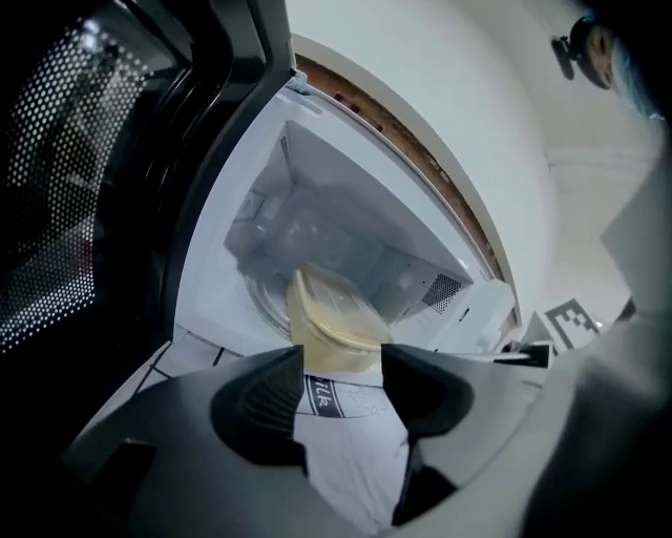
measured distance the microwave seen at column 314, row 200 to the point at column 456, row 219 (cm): 30.5
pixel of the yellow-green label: No yellow-green label in this image.
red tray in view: No.
